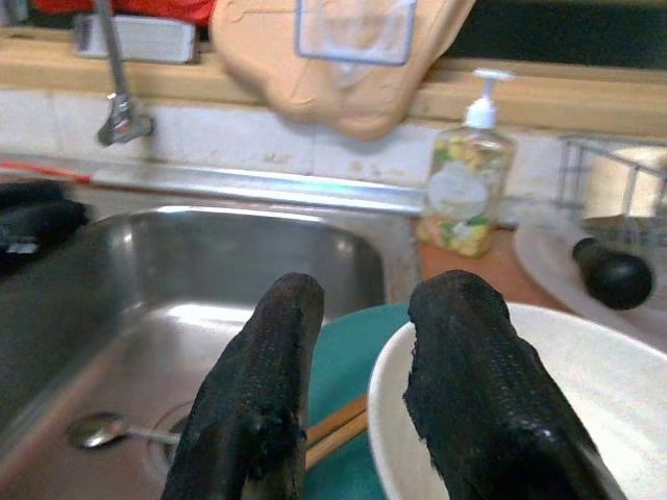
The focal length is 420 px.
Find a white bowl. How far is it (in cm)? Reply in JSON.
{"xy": [610, 375], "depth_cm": 19.7}
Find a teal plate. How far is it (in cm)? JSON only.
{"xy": [350, 343], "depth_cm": 23.6}
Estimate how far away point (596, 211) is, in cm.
43.8
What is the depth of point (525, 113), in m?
0.512
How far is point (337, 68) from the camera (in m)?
0.495
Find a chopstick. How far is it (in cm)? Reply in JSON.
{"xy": [335, 431], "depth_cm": 16.9}
